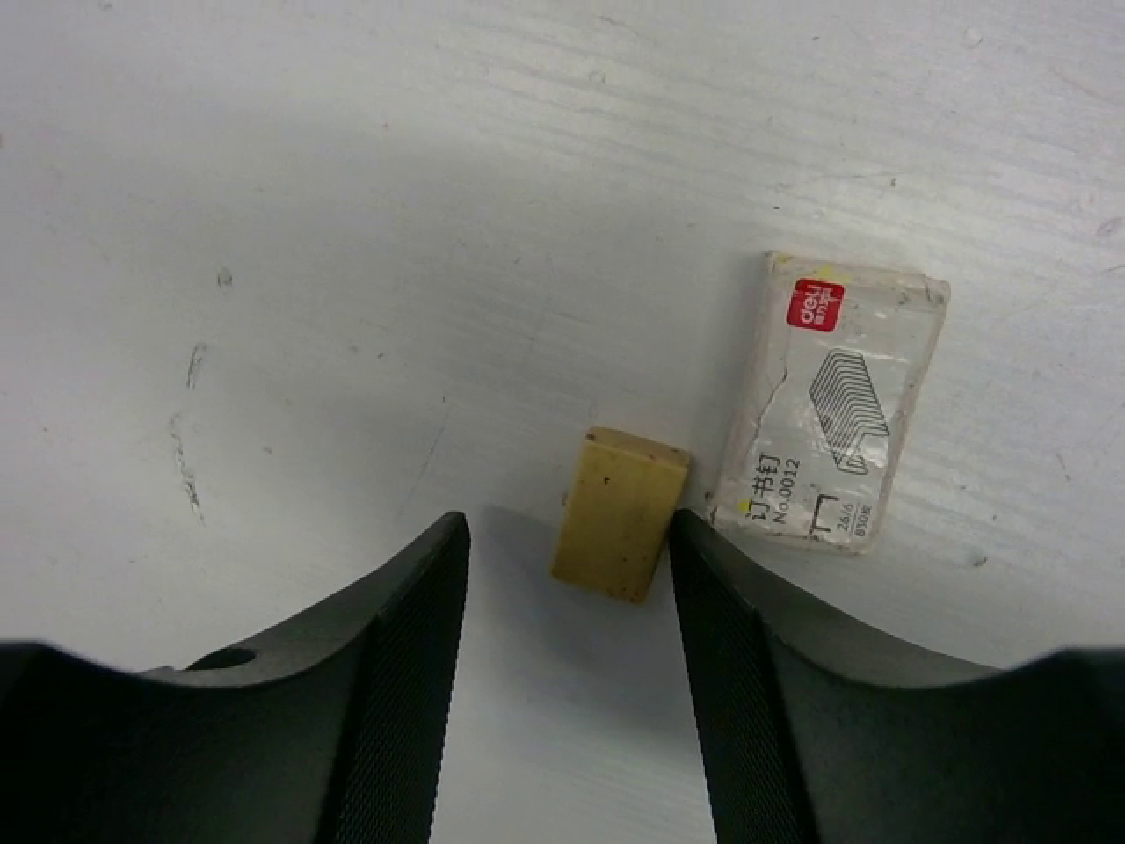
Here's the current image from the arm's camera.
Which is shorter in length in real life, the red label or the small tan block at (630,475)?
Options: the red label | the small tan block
the red label
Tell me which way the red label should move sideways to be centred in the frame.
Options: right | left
left
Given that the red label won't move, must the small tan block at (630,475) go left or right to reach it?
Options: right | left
right
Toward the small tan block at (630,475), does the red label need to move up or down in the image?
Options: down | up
down
